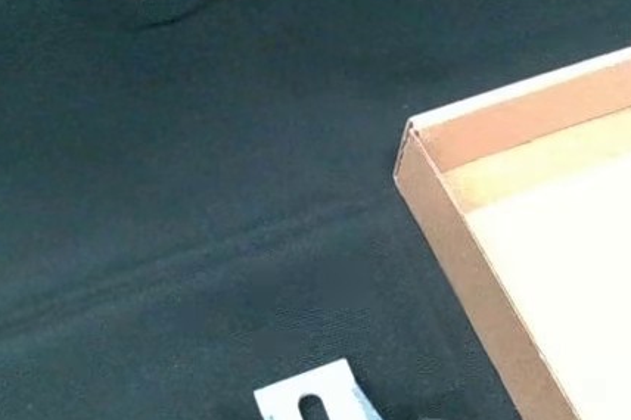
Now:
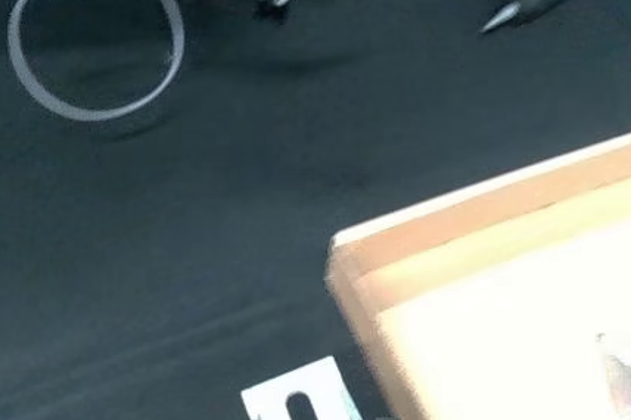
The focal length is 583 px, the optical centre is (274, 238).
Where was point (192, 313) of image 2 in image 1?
[240, 215]
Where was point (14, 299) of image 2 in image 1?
[38, 199]
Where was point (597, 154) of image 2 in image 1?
out of view
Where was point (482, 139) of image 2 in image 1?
[574, 26]
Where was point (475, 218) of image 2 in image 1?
[572, 109]
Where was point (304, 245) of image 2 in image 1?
[367, 142]
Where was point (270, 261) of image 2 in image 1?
[328, 159]
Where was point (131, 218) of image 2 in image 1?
[169, 112]
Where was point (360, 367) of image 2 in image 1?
[436, 277]
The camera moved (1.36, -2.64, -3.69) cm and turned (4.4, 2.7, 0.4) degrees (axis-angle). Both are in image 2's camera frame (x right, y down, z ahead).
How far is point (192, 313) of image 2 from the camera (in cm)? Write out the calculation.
Same point in image 1: (240, 215)
Lens distortion: small
Without the rotation = (240, 215) rotated by (-4.4, -2.7, -0.4) degrees = (212, 260)
Shift in y = 260 - 313 = -53 px
Pixels from centre = 260 - 238 = 22 px
Depth = (focal length * move down - pixels from centre * move ahead) / shift = (583 * (-2.64) - 22 * (-3.69)) / (-53) = (-1539.12 - (-81.18)) / (-53) = -1457.94 / (-53) = 27.5 cm
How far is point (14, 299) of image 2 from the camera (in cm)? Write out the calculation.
Same point in image 1: (38, 199)
Lens distortion: small
Without the rotation = (38, 199) rotated by (-4.4, -2.7, -0.4) degrees = (6, 245)
Shift in y = 245 - 299 = -54 px
Pixels from centre = 245 - 238 = 7 px
Depth = (focal length * move down - pixels from centre * move ahead) / shift = (583 * (-2.64) - 7 * (-3.69)) / (-54) = (-1539.12 - (-25.83)) / (-54) = -1513.29 / (-54) = 28.0 cm
